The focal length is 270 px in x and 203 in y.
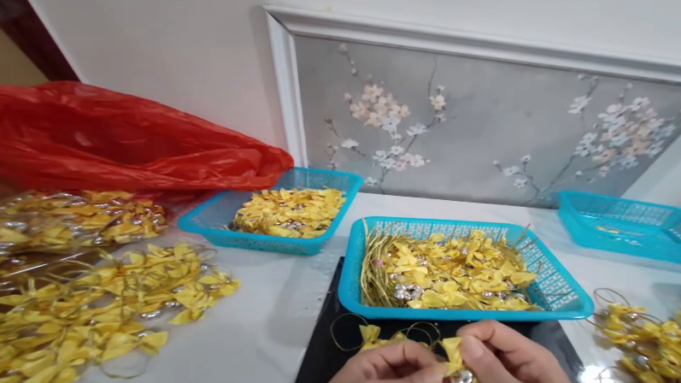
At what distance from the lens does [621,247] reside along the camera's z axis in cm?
39.7

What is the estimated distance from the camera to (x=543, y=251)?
321 millimetres

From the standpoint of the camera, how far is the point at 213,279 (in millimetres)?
356

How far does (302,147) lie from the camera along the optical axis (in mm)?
594

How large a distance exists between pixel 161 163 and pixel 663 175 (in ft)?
2.95

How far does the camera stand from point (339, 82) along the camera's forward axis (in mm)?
510

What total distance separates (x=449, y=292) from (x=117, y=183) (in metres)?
0.43

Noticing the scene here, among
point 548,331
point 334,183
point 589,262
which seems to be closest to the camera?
point 548,331

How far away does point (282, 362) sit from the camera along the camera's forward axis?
0.833ft

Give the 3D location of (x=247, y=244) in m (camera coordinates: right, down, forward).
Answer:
(-0.128, 0.100, 0.410)

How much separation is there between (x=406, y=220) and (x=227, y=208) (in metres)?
0.30

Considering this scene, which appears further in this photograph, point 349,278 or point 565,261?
point 565,261

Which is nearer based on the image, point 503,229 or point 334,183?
point 503,229

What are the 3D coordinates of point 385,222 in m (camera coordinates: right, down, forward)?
(0.069, 0.062, 0.411)

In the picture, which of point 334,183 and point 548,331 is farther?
point 334,183

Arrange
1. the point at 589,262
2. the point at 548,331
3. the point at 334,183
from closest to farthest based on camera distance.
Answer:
the point at 548,331
the point at 589,262
the point at 334,183

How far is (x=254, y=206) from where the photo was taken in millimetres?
518

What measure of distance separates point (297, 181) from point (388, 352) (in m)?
0.49

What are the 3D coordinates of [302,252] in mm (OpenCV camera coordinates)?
(-54, 117, 402)

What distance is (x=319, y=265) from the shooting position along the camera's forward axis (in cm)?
39.6

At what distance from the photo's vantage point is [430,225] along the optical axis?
40.2 cm

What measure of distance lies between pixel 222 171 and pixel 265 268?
216 mm

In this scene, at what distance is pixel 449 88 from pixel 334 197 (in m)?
0.32
